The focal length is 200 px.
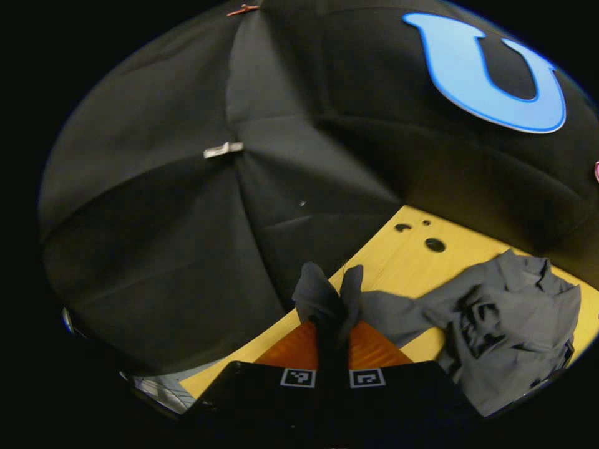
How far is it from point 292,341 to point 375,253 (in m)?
0.37

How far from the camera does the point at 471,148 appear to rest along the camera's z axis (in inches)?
10.03

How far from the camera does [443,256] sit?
362 millimetres

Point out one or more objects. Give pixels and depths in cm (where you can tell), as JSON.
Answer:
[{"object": "wooden tabletop", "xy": [400, 259], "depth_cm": 39.0}, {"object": "grey shirt", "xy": [506, 324]}]

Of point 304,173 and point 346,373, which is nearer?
point 346,373

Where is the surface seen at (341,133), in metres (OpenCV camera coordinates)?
(0.101, -0.276, 0.469)

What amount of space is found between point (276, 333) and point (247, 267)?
0.39 metres

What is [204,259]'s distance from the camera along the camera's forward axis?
55.8 cm

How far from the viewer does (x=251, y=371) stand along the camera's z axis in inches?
2.58

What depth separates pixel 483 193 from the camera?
298 millimetres

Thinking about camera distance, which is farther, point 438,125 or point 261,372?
point 438,125

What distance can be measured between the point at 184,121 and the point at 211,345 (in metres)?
0.92

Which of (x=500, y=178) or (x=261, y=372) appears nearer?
(x=261, y=372)

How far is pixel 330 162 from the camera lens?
0.53 metres

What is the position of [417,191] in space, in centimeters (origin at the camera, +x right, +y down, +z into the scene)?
(31.3, -10.6, 46.5)

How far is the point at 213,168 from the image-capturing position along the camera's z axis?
488mm

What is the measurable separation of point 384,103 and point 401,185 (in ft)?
0.86

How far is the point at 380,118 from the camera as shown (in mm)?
365
